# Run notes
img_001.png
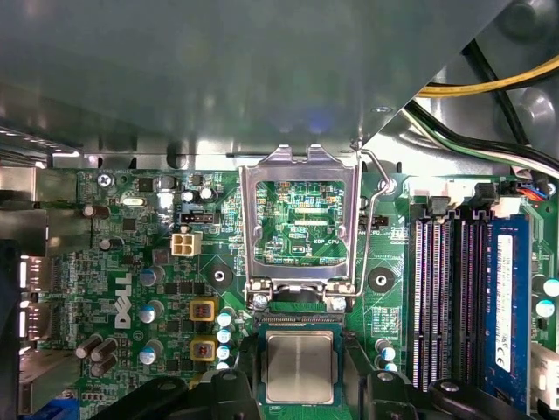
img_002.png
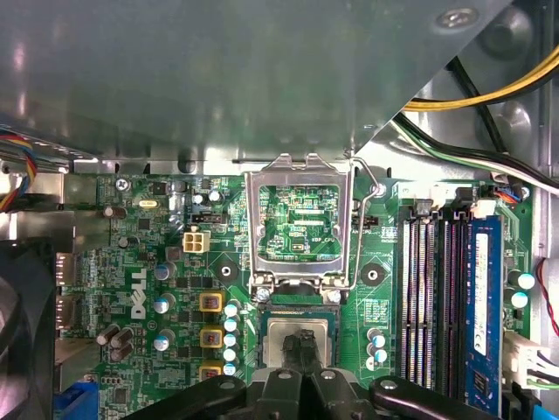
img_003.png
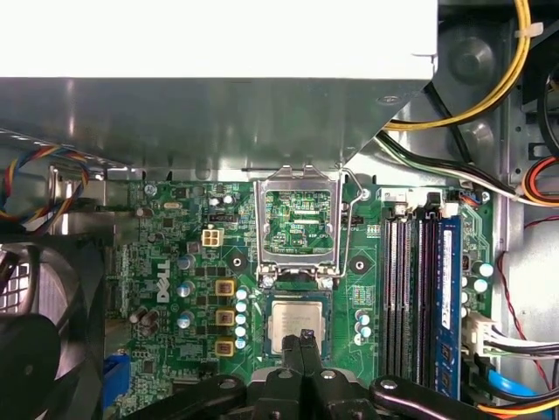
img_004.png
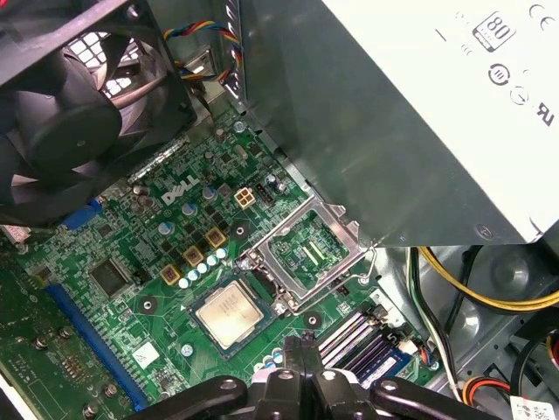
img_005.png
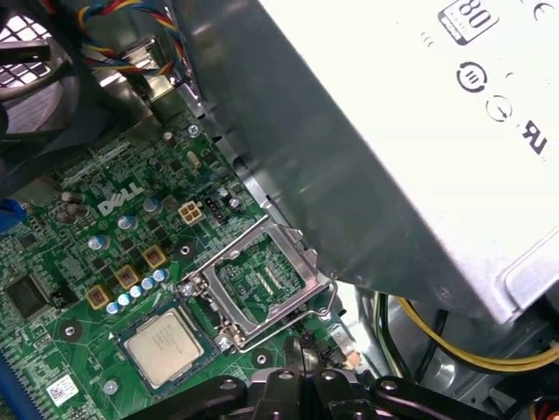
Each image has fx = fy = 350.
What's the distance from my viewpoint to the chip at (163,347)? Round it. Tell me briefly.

0.19 meters from the camera.

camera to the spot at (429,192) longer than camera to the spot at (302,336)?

no

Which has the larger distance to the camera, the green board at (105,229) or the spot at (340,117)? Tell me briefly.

The green board at (105,229), by depth.

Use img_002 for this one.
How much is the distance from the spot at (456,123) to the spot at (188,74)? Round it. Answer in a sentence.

They're about 0.16 meters apart.

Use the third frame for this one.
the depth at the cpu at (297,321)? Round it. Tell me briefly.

About 0.21 meters.

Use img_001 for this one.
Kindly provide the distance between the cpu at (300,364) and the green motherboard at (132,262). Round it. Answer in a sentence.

It's about 0.09 meters.

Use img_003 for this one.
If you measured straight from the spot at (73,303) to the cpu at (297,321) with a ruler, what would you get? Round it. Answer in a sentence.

It comes to 0.12 meters.

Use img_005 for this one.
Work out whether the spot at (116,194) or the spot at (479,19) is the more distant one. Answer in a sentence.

The spot at (116,194) sits farther back.

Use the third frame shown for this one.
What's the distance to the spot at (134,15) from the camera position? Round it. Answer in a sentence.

It's about 0.07 meters away.

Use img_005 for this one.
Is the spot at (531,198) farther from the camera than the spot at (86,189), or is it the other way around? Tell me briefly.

Probably the spot at (86,189).

